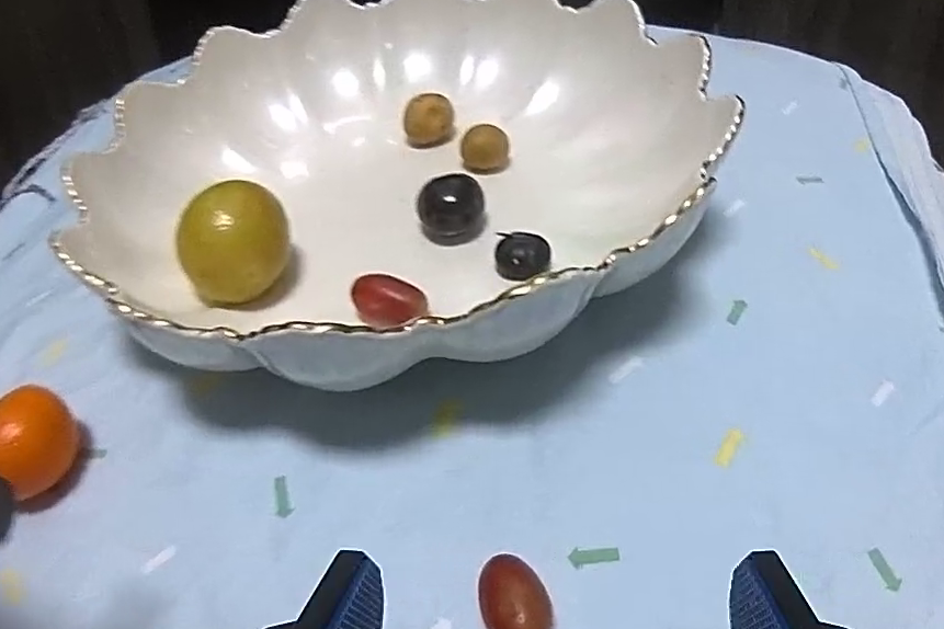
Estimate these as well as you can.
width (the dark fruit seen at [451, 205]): 3cm
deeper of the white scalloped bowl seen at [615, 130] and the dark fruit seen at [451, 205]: the white scalloped bowl
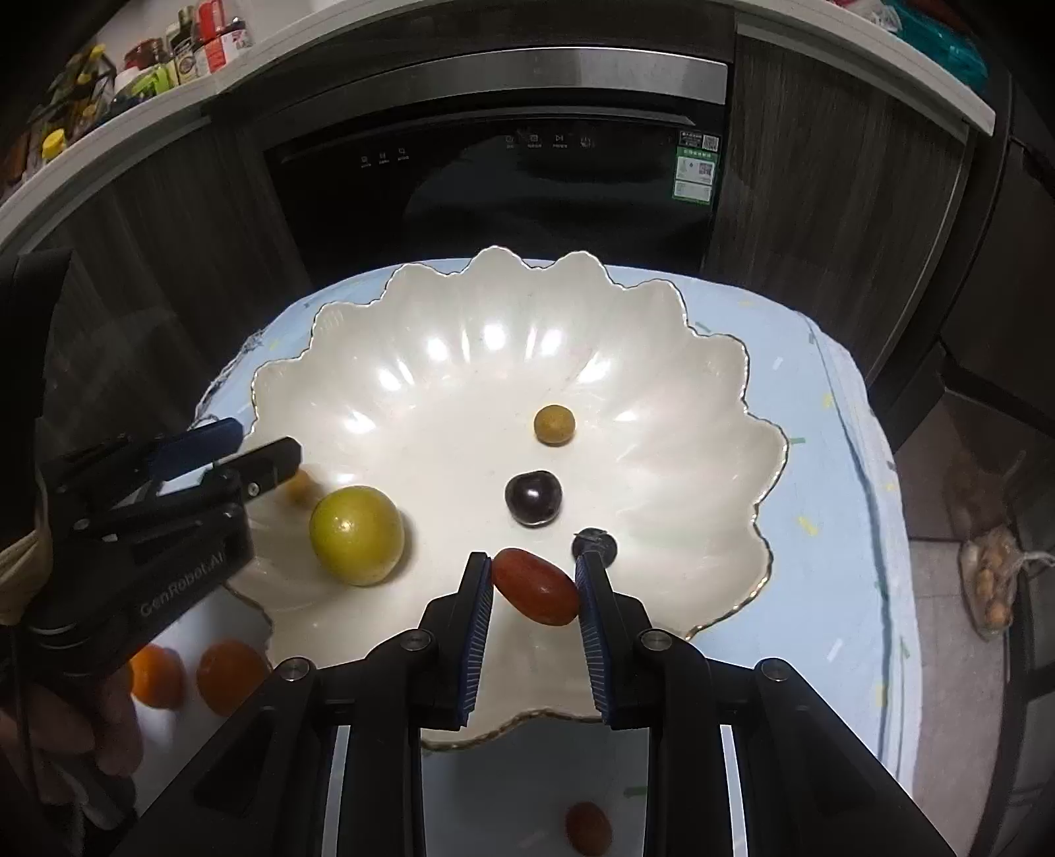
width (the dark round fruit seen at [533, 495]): 3cm
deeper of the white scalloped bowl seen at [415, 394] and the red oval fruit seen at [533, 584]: the white scalloped bowl
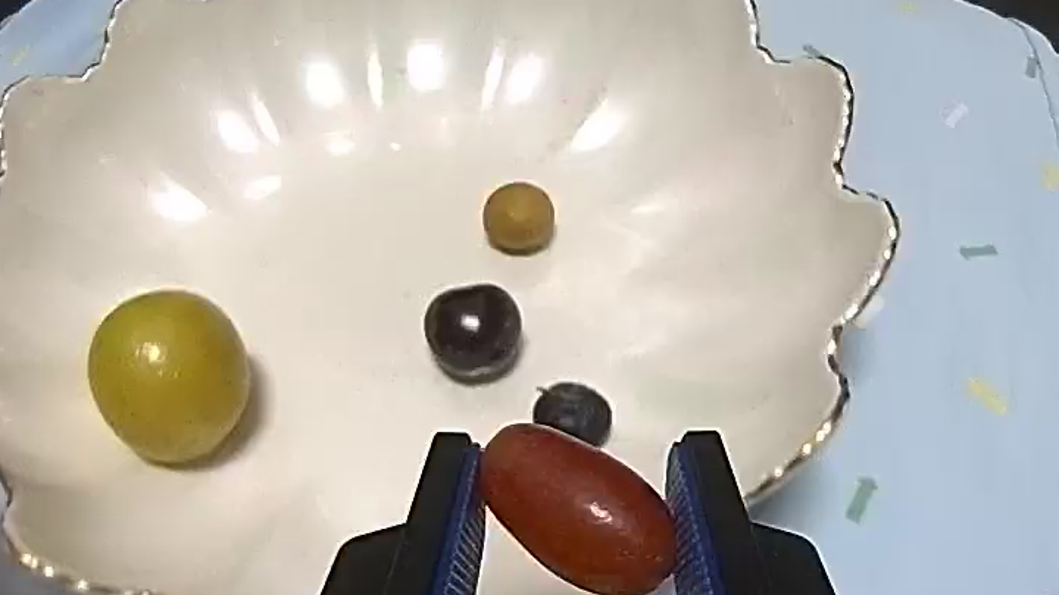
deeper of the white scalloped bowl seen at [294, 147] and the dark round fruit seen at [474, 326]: the white scalloped bowl
